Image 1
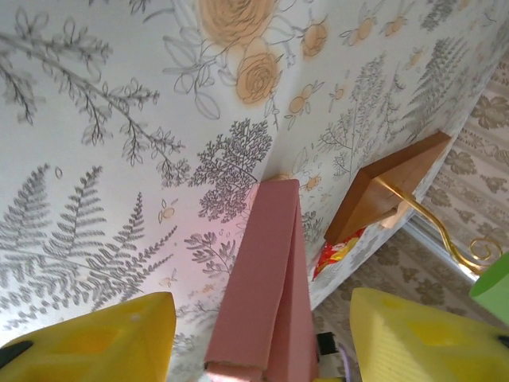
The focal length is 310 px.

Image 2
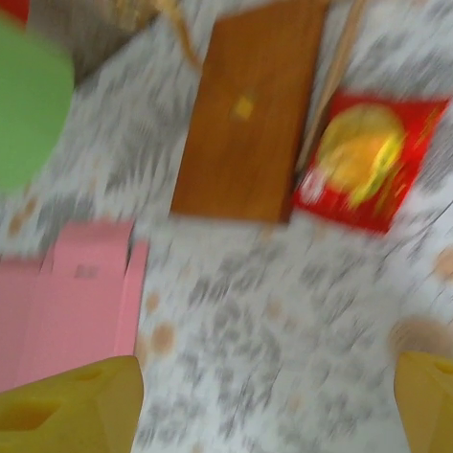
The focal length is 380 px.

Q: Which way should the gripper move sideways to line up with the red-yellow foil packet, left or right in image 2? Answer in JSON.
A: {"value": "right"}
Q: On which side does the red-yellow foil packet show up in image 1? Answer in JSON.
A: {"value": "right"}
